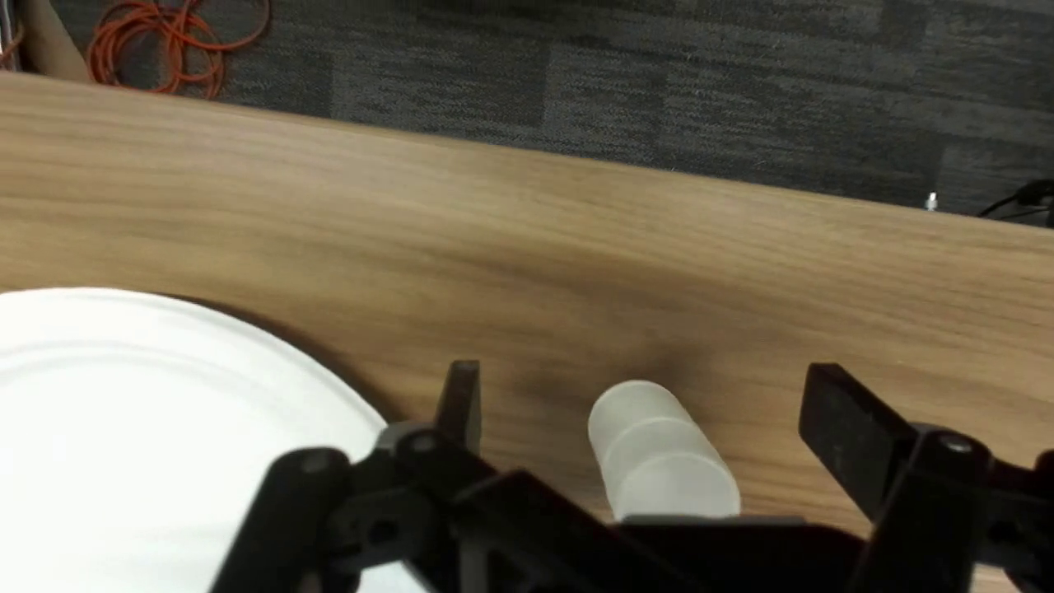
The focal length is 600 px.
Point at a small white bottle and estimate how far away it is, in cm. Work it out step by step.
Pixel: (672, 473)
Edge pixels: (600, 472), (708, 439)
Apparent span = √((708 - 600)² + (472 - 439)²) = 113 px
Real span ≈ 3.0 cm
Depth = focal length · real span / apparent span = 600 · 3.0 / 113 = 15.9 cm
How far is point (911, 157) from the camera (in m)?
1.229
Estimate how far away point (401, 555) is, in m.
0.115
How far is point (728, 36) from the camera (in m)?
1.185
